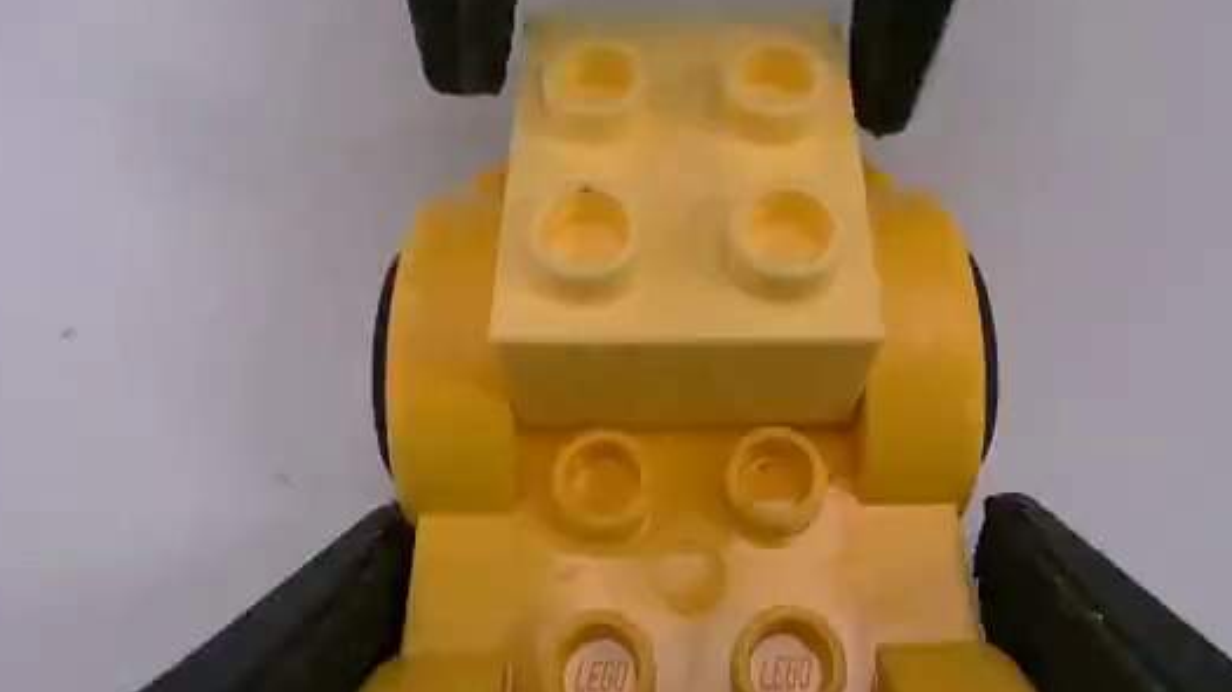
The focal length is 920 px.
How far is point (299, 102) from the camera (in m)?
0.13
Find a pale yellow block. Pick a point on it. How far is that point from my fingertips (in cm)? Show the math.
Where the fingertips would meet: at (702, 552), depth ≈ 9.5 cm
Pale yellow block: at (681, 165), depth ≈ 8.4 cm
Ahead = object depth - fingertip depth = 8.4 - 9.5 = -1.1 cm
Right of the fingertips ≈ -0.2 cm
Down from the fingertips ≈ -3.9 cm
Distance = sqrt(ahead^2 + right^2 + down^2) = sqrt((-1.1)^2 + (-0.2)^2 + (-3.9)^2) = 4.1 cm
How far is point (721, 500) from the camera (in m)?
0.08
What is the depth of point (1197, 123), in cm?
13.7
